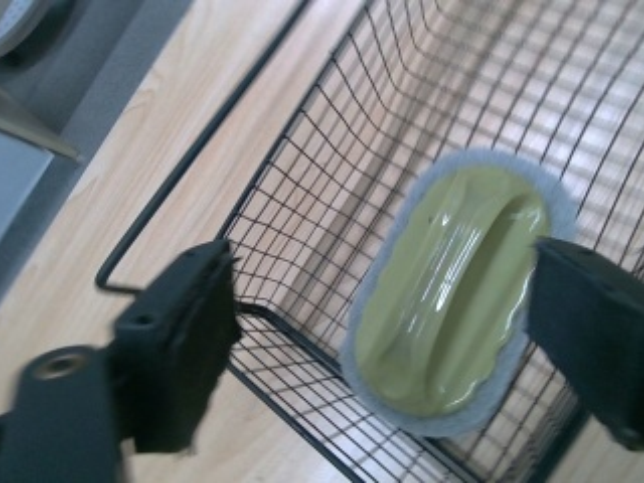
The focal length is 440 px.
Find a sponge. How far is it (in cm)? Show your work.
Location: (437, 339)
Opposite edges: (395, 423), (515, 158)
Apparent size = √((515 − 395)² + (423 − 158)²) = 291 px
Real size ≈ 13.2 cm
Depth = focal length × real size ÷ apparent size = 440 × 13.2 ÷ 291 = 20.0 cm
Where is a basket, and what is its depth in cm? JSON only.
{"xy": [606, 87], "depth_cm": 21.5}
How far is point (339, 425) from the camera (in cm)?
23.0
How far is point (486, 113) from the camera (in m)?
0.236
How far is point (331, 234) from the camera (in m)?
0.253
